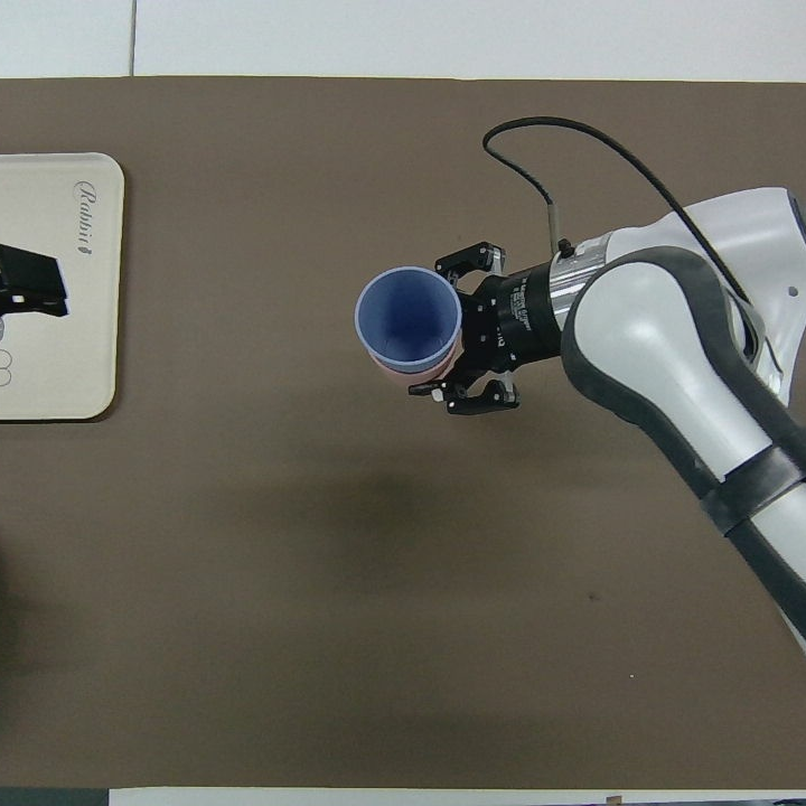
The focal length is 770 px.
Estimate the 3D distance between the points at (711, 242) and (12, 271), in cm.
43.4
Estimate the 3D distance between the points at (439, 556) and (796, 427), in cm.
52.9
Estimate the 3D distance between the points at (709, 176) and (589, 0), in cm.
25.8
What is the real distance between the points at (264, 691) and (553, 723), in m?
0.310
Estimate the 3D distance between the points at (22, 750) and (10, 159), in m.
0.655
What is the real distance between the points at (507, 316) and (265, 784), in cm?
57.1
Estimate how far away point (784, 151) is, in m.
0.887
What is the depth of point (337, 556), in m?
0.842
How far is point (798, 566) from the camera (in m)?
0.356
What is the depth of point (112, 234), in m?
0.873
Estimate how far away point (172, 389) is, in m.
0.861
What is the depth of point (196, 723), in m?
0.816
